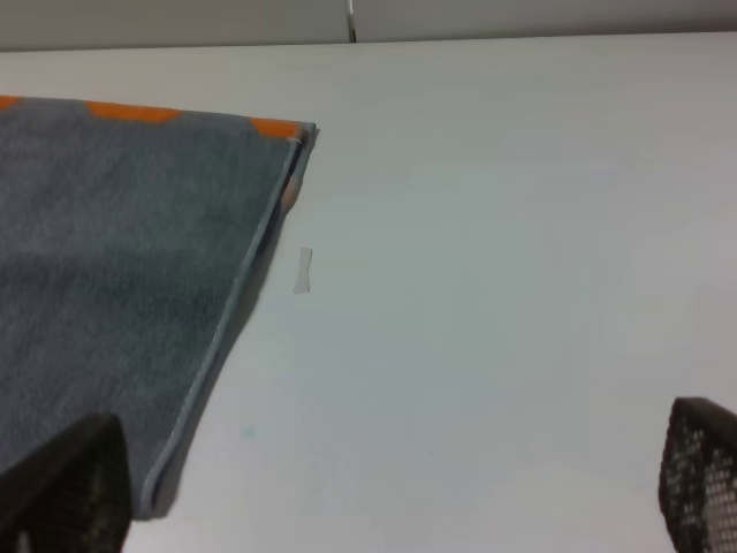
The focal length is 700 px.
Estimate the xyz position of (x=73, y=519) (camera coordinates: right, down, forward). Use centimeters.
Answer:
(-3.8, 3.1, 9.0)

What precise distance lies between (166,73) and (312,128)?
0.548ft

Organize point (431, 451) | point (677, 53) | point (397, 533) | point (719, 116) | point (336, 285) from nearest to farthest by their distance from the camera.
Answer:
point (397, 533)
point (431, 451)
point (336, 285)
point (719, 116)
point (677, 53)

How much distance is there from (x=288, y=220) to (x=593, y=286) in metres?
0.22

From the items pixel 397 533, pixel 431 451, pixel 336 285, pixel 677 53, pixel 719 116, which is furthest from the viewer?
pixel 677 53

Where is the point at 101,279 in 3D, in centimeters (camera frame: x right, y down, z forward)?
(-18.1, 0.2, 47.5)

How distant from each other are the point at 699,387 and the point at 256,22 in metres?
0.48

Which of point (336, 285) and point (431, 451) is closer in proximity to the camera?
point (431, 451)

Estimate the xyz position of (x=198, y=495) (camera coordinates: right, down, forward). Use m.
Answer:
(-0.094, 0.119, 0.385)

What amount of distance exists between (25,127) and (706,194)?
54.1 cm

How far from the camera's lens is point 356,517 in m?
0.37

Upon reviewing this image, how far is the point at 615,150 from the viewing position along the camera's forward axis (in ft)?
1.79

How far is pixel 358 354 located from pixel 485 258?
0.12m

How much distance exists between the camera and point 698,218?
1.629 feet

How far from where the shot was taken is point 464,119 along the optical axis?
0.58 metres

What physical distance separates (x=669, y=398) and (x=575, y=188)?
179 millimetres

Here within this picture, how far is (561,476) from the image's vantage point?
380 mm

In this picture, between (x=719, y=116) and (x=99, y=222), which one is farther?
(x=719, y=116)

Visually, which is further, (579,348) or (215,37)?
(215,37)

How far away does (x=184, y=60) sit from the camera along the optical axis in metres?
0.66

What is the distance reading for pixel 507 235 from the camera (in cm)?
49.6

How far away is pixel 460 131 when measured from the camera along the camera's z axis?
0.57m

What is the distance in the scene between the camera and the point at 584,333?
439 mm
